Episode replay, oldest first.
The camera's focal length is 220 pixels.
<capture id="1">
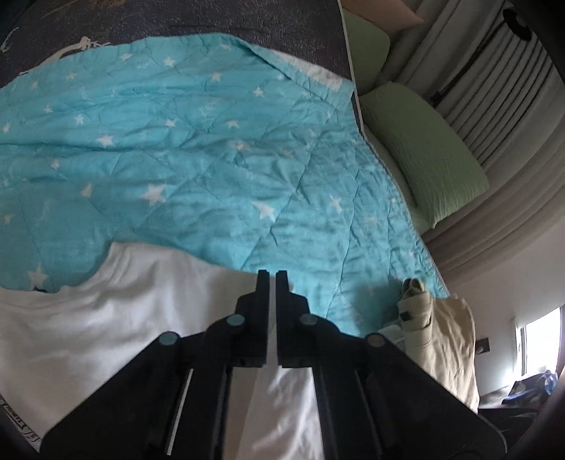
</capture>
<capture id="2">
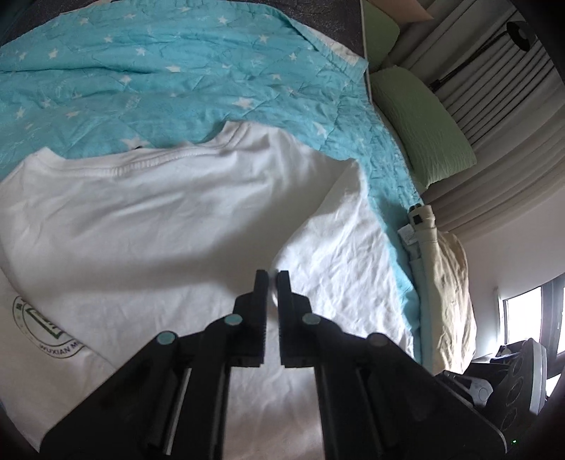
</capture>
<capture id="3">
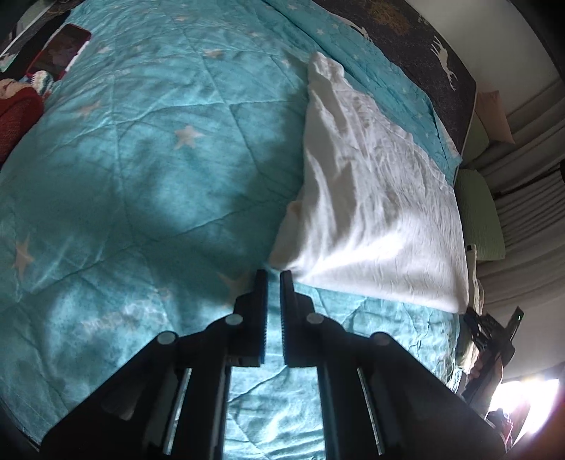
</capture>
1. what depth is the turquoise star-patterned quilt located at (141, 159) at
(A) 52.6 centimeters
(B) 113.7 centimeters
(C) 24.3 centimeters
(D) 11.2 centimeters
D
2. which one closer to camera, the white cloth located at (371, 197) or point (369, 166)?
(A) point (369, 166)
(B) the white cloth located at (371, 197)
B
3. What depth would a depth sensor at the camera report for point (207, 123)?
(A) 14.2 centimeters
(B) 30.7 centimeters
A
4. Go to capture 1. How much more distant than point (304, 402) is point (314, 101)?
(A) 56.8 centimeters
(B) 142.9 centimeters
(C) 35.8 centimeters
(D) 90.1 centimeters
C
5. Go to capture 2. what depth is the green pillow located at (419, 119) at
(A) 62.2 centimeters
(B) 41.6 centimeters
A
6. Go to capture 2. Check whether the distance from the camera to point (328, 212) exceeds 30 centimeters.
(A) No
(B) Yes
A
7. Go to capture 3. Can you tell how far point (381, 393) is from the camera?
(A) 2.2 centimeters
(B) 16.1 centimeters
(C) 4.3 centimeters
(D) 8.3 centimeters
C
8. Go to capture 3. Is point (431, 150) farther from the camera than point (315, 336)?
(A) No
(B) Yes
B
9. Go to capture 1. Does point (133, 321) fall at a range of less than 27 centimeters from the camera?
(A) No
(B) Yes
B
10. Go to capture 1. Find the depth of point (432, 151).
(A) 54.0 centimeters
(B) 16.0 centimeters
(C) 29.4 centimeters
A
